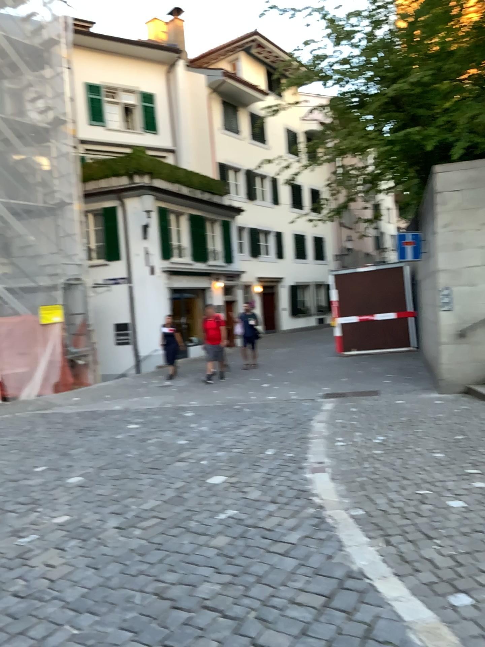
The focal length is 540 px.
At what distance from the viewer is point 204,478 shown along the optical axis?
4738 millimetres

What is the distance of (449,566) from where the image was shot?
283 cm

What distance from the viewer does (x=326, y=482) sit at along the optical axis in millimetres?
4387

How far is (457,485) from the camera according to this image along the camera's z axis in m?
4.00

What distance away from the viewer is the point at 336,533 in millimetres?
3400

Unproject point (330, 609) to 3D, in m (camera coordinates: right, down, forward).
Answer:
(0.42, 1.39, 2.56)

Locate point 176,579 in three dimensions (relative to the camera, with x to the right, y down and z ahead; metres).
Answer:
(-0.35, 1.42, 2.93)

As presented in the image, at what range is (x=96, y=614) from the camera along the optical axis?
8.63 feet

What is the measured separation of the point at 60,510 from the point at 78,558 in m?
0.94

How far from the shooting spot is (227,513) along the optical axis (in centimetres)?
387

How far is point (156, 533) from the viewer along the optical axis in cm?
357

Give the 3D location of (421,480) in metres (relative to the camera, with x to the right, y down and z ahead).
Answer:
(1.40, 1.27, 4.19)

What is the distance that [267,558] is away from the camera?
3.11 metres

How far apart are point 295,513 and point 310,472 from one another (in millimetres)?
910
